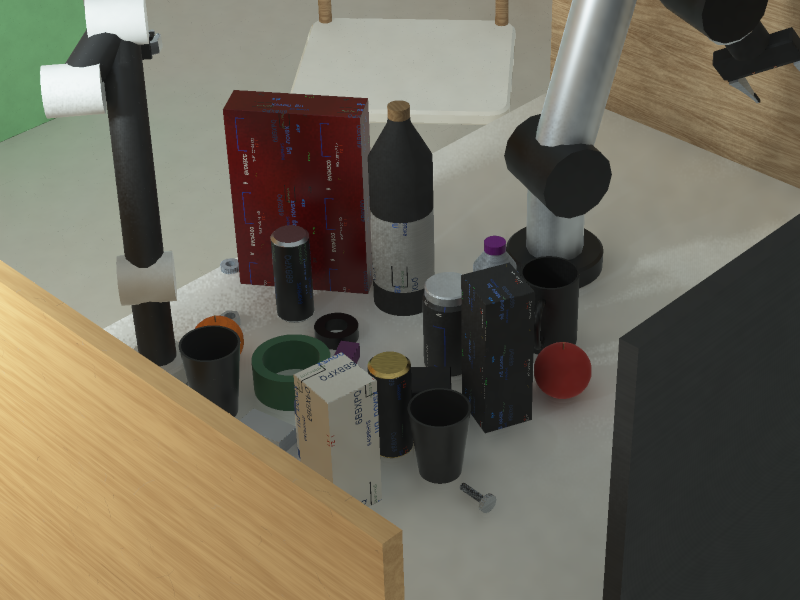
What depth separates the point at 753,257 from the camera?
4.617 feet

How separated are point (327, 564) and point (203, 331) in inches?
35.37

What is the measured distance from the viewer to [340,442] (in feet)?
6.131

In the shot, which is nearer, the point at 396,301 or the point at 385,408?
the point at 385,408

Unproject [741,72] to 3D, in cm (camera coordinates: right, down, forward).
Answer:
(49.5, -32.9, 233.9)

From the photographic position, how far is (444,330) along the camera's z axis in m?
2.110

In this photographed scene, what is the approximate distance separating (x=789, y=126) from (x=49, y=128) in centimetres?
218.4

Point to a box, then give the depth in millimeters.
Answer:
(340, 426), 1856 millimeters

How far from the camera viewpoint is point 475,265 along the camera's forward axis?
86.90 inches

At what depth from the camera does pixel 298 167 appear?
87.40 inches

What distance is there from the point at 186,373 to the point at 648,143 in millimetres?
973

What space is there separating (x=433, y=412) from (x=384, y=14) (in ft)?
9.026

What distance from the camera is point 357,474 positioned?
191.4 cm

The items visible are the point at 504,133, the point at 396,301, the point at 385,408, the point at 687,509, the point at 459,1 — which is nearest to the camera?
the point at 687,509

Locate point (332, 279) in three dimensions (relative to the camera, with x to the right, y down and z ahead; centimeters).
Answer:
(-9.7, -2.9, 231.9)

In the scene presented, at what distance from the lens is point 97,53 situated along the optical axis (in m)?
1.961

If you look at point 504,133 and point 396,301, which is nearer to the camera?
point 396,301

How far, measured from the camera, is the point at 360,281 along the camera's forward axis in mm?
2312

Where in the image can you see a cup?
(439, 433)
